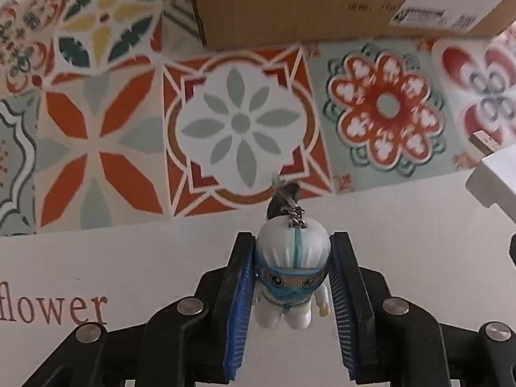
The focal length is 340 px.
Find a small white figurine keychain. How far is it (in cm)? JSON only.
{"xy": [294, 244], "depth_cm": 10.4}
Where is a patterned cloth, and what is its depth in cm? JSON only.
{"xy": [55, 93], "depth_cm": 18.8}
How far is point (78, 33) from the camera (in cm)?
20.3
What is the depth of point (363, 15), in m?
0.189
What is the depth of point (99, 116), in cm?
18.6
